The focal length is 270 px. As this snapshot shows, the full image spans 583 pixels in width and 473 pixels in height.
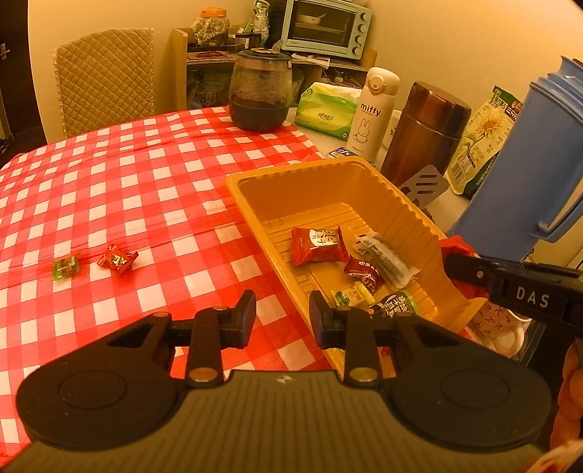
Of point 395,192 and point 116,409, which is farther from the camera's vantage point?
point 395,192

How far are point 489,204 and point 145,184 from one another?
49.2 centimetres

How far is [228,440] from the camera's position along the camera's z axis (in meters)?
0.040

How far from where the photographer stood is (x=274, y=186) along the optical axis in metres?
0.332

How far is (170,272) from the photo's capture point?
278 mm

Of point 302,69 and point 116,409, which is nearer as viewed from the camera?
point 116,409

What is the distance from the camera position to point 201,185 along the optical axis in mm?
383

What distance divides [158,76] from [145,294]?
47.90 inches

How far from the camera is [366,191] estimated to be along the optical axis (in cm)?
38.2

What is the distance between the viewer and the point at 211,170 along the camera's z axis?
0.413 m

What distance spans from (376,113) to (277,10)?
0.897m

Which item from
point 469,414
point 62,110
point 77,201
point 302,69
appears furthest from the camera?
point 302,69

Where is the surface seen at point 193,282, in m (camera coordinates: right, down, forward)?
(-0.104, 0.049, 0.276)

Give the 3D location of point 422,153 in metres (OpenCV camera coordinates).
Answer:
(0.212, -0.133, 0.392)

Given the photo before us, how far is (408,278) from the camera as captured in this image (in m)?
0.301

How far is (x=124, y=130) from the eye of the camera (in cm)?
47.0

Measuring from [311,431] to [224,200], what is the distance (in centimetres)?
35.0

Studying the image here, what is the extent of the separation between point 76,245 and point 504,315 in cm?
52.7

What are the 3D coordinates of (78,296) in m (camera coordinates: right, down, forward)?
(-0.233, 0.068, 0.228)

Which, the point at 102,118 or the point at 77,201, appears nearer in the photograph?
the point at 77,201

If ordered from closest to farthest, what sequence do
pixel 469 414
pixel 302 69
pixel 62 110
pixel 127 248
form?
pixel 469 414 → pixel 127 248 → pixel 62 110 → pixel 302 69

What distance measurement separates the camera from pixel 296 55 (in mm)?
994

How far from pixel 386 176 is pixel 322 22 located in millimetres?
987
